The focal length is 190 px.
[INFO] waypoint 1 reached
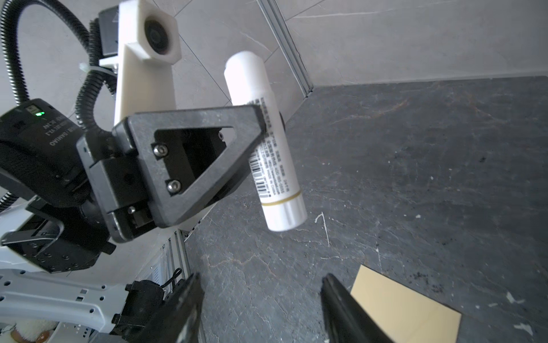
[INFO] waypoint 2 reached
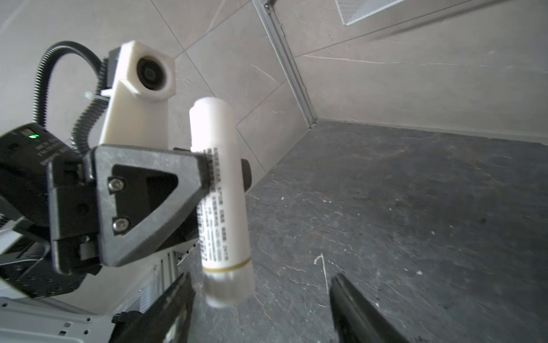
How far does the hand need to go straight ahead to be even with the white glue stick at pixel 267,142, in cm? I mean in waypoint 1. 3.6 cm
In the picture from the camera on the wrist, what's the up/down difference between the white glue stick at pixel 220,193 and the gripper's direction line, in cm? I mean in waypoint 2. Up: 3.9 cm
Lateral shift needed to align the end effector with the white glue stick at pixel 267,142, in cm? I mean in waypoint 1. Right: 0.4 cm
